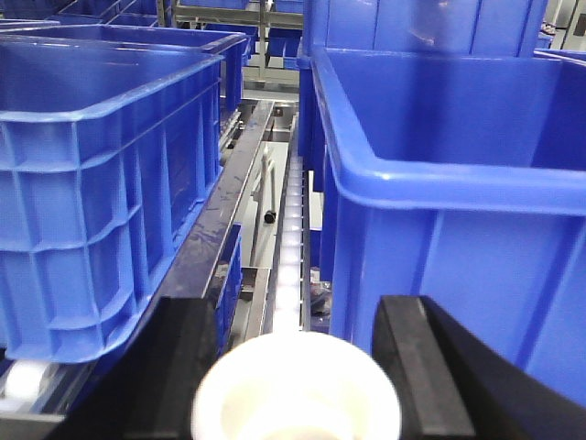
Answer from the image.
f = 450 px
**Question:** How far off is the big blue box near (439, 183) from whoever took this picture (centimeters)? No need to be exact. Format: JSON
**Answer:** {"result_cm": 18}

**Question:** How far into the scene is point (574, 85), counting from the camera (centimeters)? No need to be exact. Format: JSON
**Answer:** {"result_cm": 57}

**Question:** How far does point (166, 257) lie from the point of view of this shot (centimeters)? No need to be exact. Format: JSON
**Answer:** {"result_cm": 40}

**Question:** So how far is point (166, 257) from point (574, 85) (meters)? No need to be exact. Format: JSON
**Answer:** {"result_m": 0.52}

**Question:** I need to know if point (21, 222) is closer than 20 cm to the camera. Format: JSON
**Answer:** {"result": false}

